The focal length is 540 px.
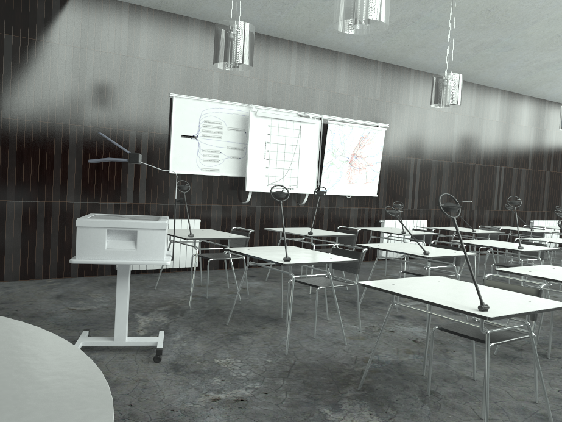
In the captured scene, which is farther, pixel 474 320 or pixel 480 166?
pixel 480 166

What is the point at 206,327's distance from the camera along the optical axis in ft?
14.5

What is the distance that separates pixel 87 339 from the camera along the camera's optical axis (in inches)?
144

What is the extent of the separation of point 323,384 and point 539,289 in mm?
1386

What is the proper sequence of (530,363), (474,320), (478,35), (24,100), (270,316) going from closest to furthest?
1. (474,320)
2. (530,363)
3. (270,316)
4. (24,100)
5. (478,35)

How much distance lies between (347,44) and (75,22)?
12.7ft

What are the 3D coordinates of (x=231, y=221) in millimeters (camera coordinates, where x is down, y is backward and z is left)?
(137, -7363, 673)

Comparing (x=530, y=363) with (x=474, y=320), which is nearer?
(x=474, y=320)

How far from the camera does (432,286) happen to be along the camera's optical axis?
3.14 metres

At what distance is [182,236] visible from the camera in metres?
5.16

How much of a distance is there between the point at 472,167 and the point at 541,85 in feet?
7.39

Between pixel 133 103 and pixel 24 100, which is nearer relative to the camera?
pixel 24 100

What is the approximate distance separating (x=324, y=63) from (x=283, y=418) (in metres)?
6.24

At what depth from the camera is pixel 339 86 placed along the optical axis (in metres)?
8.28

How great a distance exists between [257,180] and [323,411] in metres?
4.63

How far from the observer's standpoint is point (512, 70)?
31.9 feet

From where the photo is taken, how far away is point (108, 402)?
1.11m

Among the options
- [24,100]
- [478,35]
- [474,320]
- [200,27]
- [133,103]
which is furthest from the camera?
[478,35]

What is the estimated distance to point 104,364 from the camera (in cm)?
345

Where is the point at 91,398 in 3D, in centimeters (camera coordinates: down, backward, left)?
(39, -112, 40)

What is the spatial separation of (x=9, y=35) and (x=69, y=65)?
2.13 ft

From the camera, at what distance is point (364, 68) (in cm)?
855

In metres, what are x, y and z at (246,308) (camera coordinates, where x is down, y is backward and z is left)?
(0.93, -5.15, 0.33)
